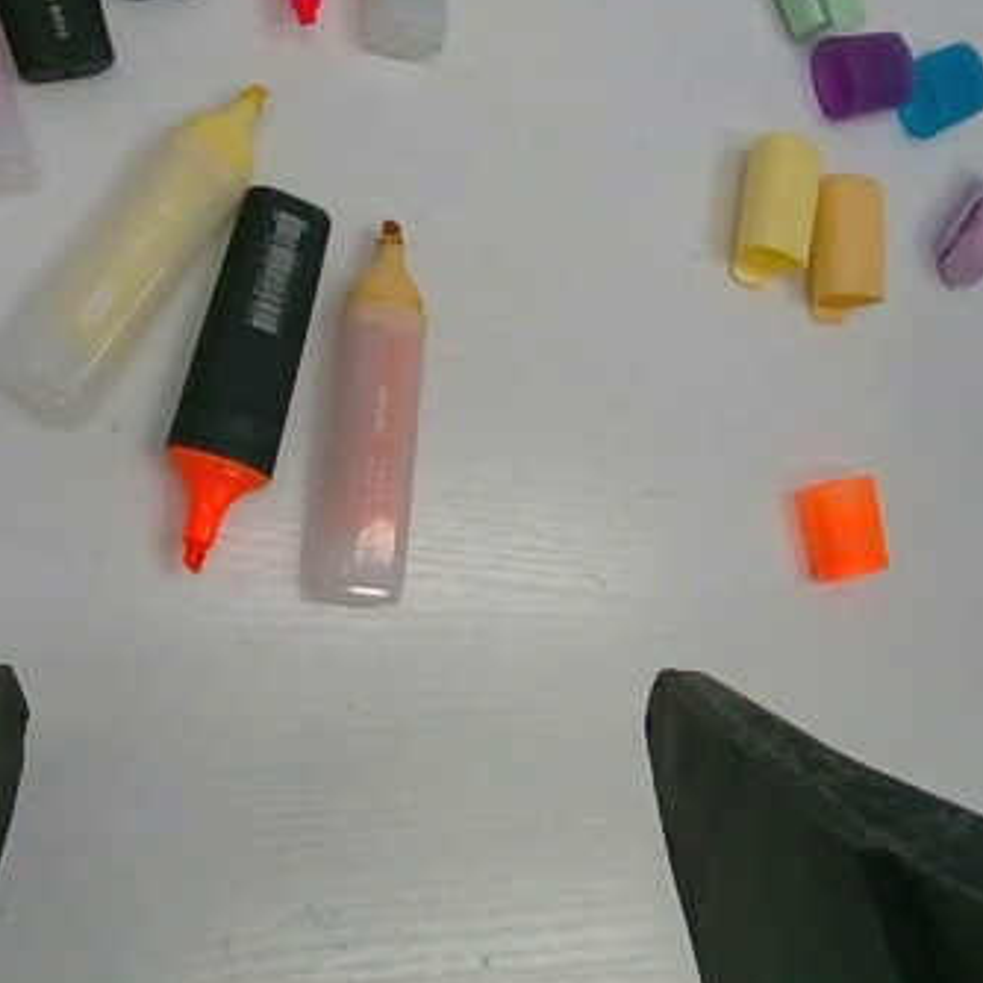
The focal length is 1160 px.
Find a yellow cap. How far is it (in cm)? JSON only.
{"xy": [787, 166], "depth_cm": 35.2}
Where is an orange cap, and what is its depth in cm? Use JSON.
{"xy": [846, 534], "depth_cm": 36.0}
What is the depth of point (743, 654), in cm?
35.6
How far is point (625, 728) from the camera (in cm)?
33.7
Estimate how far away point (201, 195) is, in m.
0.285
